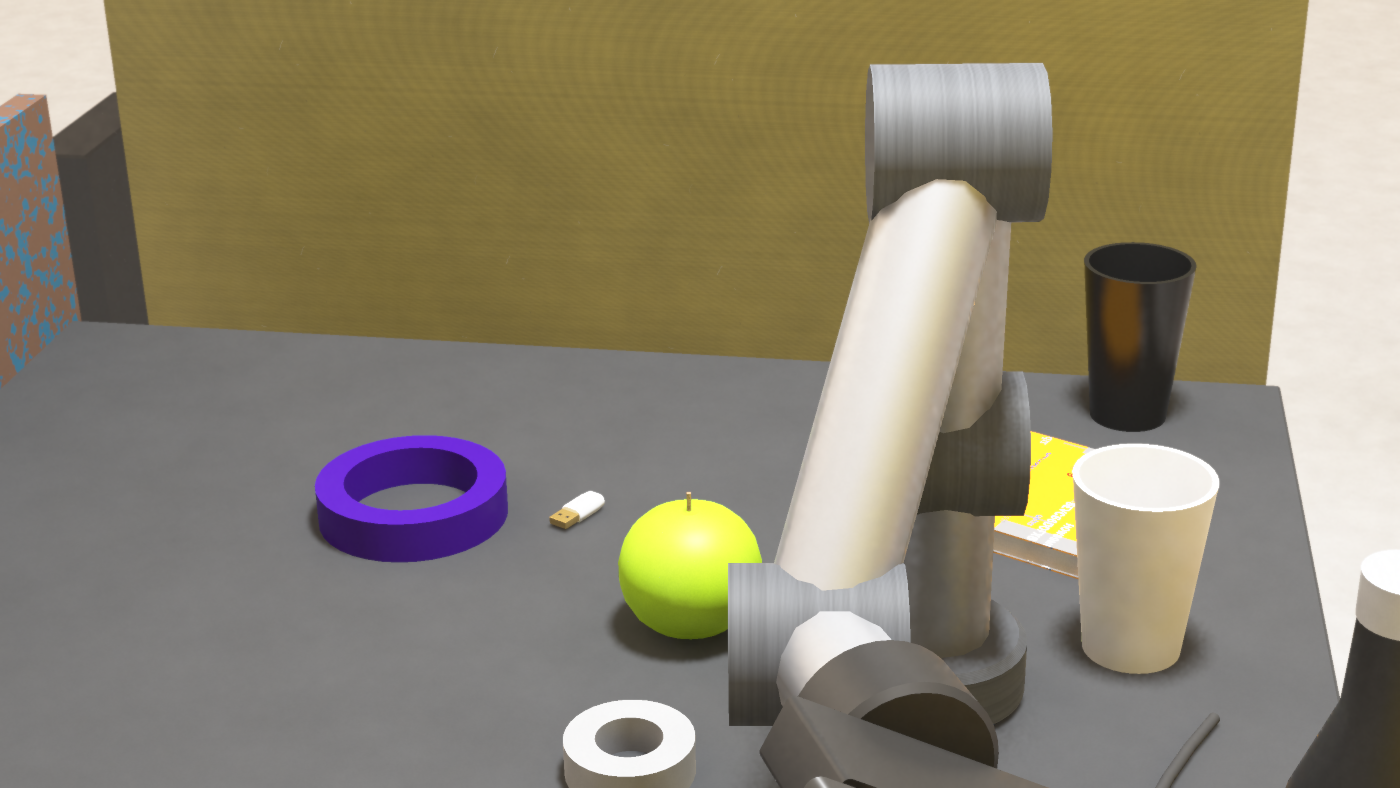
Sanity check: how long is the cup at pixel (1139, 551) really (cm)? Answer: 11.4 centimetres
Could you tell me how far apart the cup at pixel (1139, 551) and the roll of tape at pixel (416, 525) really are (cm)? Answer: 39.3 centimetres
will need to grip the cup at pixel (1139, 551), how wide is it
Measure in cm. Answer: 5.9 centimetres
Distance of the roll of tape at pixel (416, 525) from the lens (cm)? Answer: 115.7 centimetres
